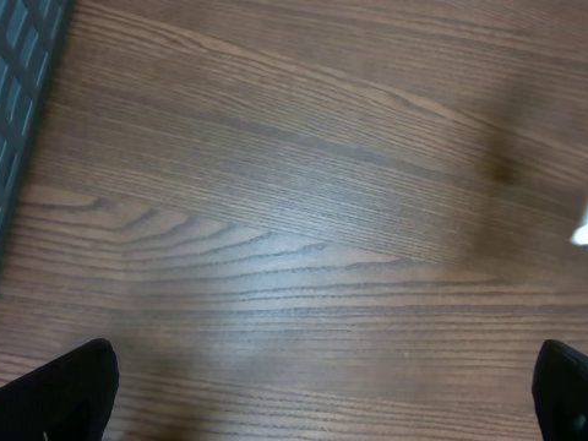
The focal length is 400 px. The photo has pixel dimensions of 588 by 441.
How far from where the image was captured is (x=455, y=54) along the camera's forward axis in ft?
1.32

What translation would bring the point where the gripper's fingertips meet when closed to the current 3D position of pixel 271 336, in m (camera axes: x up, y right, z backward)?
(-0.058, -0.023, -0.222)

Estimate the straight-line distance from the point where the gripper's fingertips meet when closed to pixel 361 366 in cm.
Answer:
25.2

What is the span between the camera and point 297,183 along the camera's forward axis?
13.57 inches

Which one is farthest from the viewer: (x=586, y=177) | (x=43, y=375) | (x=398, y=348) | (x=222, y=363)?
(x=586, y=177)

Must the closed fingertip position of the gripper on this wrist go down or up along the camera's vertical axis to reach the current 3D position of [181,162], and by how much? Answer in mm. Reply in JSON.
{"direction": "up", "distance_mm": 81}

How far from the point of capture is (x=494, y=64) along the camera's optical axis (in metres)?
0.41

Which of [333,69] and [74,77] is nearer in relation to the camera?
[74,77]

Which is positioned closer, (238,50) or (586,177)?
(238,50)

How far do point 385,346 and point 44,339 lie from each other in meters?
0.26

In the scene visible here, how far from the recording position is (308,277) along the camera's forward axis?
1.086 feet

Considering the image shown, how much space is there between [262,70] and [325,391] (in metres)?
0.28

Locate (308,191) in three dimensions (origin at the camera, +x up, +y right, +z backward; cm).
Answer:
(2.5, 1.3, -34.5)

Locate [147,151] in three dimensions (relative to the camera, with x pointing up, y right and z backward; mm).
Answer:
(55, -117, -326)

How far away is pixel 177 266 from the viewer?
1.030ft

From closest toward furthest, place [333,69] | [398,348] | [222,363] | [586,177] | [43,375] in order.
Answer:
[43,375]
[222,363]
[398,348]
[333,69]
[586,177]

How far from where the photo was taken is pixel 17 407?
0.07m

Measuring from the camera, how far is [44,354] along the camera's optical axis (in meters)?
0.29

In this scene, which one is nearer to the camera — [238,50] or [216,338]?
[216,338]

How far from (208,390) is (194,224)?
4.98 inches

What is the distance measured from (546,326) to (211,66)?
0.39m

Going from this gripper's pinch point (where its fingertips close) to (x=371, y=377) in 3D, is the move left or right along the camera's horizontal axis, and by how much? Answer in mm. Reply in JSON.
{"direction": "right", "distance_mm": 60}

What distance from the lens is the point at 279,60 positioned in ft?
1.19

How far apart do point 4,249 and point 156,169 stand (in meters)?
0.12

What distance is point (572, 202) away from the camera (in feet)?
1.30

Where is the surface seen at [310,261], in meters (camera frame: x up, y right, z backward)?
(-0.034, 0.014, -0.334)

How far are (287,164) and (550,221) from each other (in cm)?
27.4
